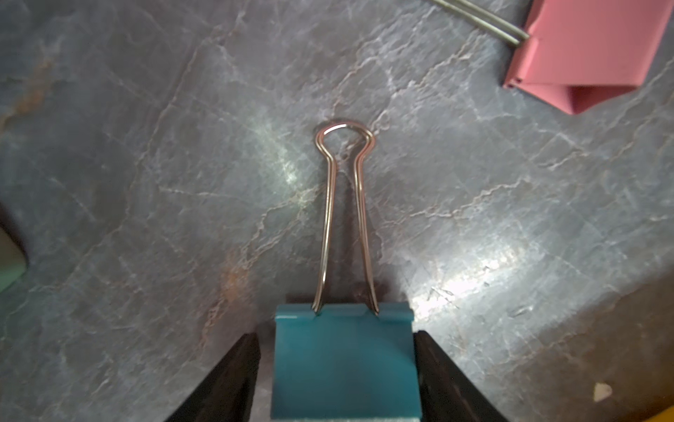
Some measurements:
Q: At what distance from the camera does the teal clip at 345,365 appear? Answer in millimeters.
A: 83 millimeters
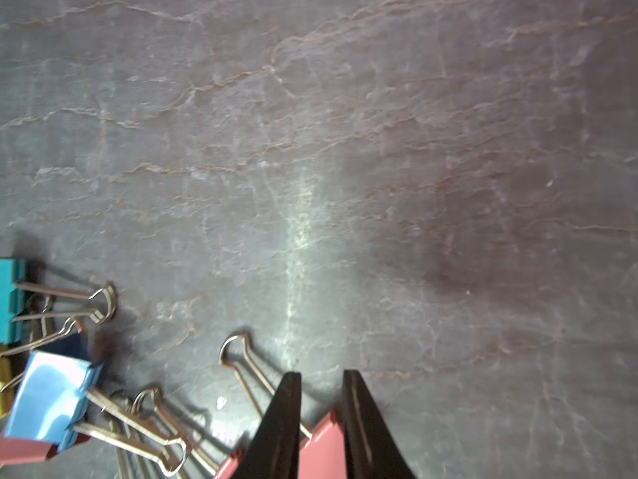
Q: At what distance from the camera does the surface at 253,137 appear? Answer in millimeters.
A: 161 millimeters
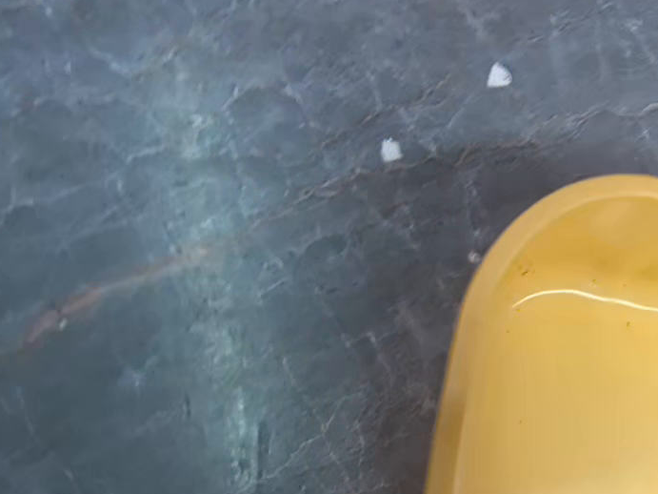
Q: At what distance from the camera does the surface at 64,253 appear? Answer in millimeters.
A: 217 millimeters
